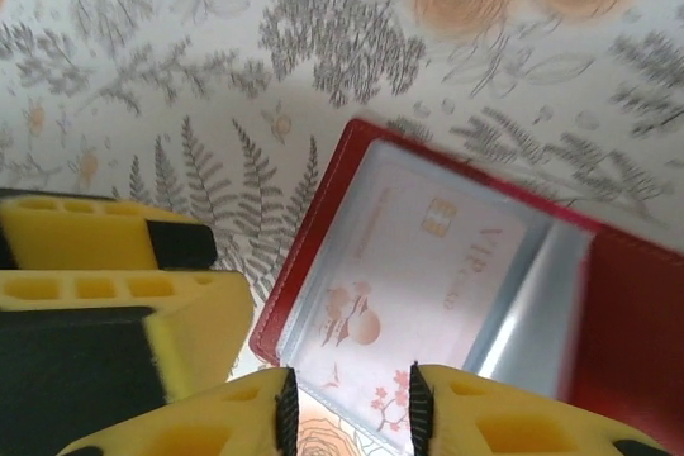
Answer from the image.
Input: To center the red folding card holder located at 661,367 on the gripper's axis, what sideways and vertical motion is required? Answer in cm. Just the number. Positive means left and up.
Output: [-9.4, -3.7]
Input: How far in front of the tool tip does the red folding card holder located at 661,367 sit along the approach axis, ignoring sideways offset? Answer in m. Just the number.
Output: 0.042
